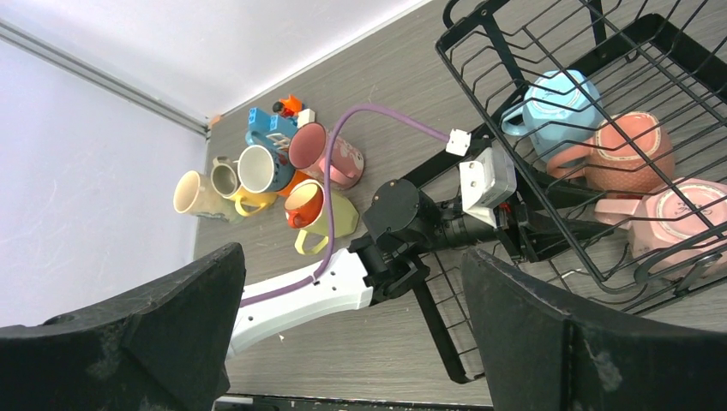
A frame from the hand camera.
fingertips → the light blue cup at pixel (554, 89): 34.3 cm
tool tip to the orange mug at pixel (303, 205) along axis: 28.7 cm
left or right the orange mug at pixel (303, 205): left
